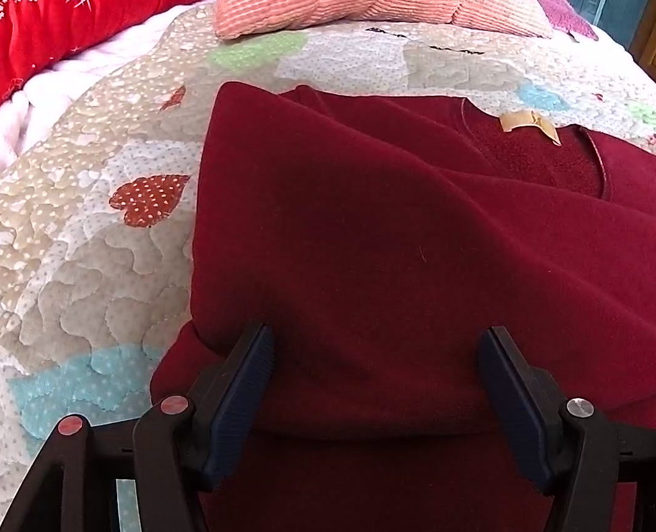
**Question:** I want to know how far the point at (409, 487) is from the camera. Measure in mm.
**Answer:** About 105 mm.

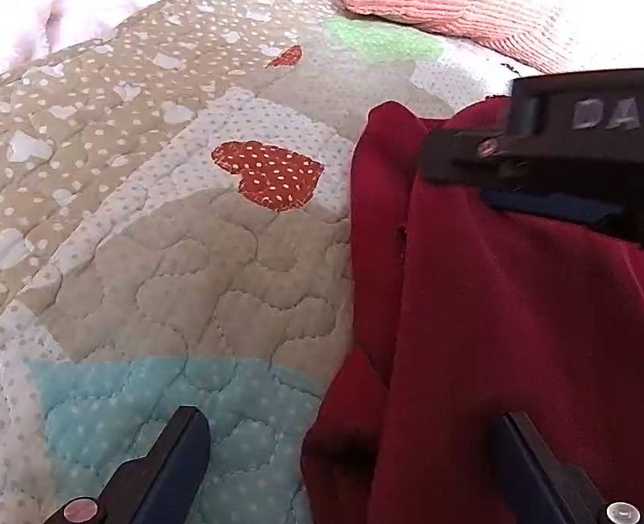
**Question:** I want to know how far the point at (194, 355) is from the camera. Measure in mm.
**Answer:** About 133 mm.

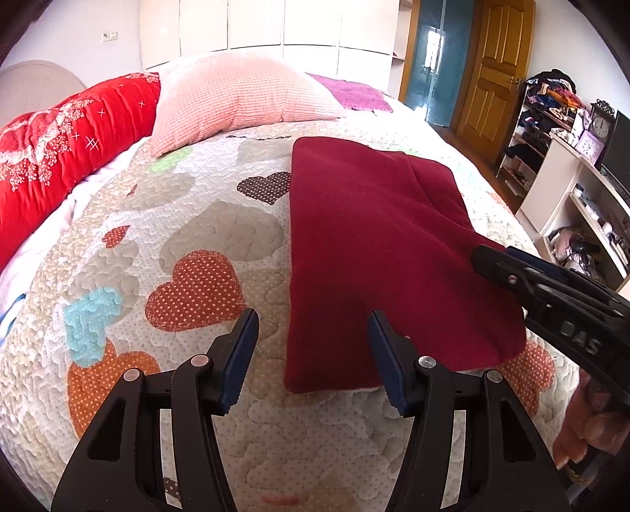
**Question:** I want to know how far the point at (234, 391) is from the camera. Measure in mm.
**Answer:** About 74 mm.

